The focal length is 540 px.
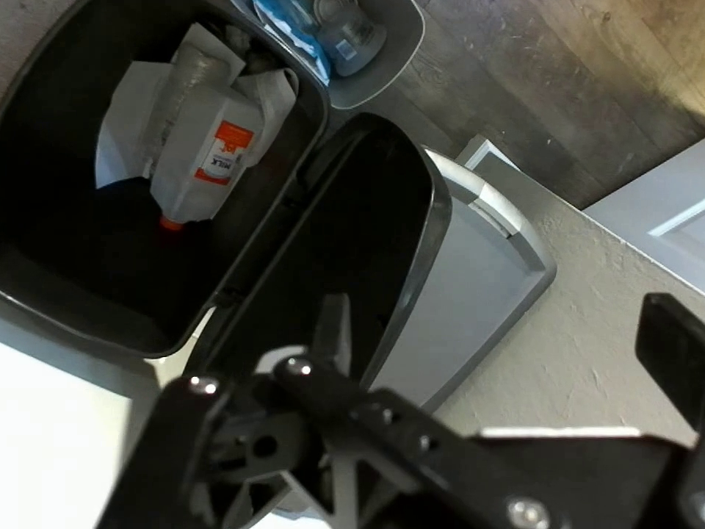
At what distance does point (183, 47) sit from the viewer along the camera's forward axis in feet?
2.998

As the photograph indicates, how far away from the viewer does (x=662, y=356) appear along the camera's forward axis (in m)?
0.142

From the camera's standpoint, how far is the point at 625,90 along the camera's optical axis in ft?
3.860

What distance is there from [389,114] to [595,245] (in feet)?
1.934

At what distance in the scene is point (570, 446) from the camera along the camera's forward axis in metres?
0.091

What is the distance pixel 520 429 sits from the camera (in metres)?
0.611

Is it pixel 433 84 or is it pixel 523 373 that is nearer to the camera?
pixel 523 373

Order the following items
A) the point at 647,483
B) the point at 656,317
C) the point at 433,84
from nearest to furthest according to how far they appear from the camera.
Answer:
the point at 647,483
the point at 656,317
the point at 433,84

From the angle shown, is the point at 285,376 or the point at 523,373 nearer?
the point at 285,376

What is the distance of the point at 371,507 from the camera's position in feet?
0.333

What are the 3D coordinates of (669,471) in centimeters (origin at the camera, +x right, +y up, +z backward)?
(5.2, -3.4, -8.4)

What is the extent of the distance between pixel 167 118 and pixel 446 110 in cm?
56.1

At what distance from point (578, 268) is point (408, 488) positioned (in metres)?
0.669

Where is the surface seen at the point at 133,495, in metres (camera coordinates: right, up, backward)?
(-0.033, -0.035, -0.084)

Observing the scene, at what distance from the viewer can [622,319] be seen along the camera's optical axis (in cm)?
58.2

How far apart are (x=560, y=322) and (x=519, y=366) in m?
0.075

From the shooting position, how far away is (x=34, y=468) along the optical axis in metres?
0.555
